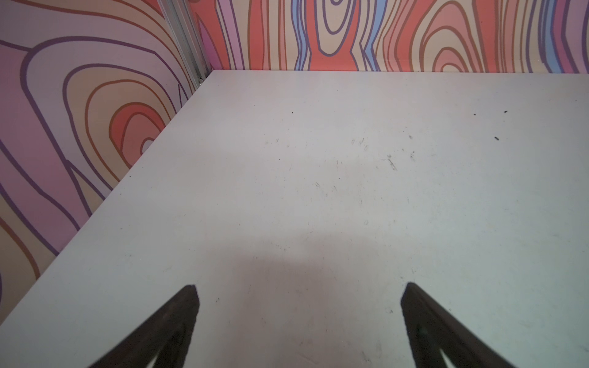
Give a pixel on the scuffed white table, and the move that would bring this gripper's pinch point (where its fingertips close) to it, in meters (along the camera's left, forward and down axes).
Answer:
(318,159), offset (-0.026, 0.146, -0.074)

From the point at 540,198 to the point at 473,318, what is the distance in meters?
0.138

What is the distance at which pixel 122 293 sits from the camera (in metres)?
0.166

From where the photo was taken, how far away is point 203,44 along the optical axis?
412 mm

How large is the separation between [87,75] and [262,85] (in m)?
0.226

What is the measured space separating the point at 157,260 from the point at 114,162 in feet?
0.661

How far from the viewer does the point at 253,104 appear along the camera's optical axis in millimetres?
322

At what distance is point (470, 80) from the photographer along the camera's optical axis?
320mm

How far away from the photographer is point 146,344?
0.064 meters

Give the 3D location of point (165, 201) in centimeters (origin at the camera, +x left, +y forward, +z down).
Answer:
(14.0, 21.9, 2.0)

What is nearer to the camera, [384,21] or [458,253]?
[458,253]

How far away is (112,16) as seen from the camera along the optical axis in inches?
10.82

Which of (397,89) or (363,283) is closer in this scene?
(363,283)

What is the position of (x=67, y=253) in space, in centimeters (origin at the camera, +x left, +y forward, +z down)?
(21.2, 19.0, 6.3)

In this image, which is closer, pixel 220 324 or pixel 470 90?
pixel 220 324

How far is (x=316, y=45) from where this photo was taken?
0.383 metres

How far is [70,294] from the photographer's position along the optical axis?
0.168 meters

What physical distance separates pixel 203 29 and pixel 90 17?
0.593ft
